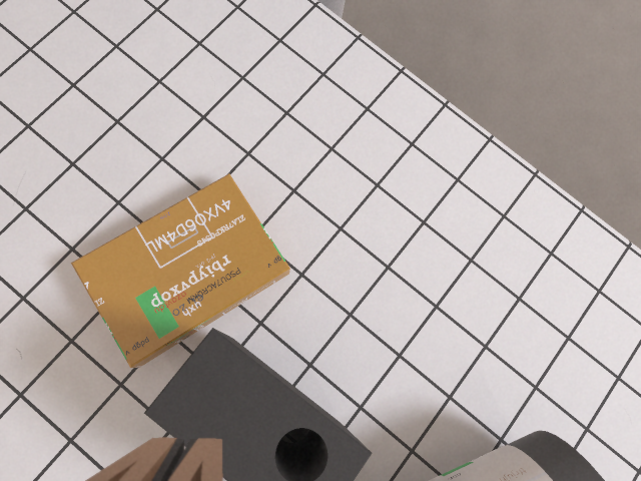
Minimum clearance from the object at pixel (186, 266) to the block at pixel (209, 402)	11 mm
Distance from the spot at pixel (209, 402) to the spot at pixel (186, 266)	82 mm
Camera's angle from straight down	14 deg
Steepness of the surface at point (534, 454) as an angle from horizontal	72 deg
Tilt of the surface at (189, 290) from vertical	90 deg
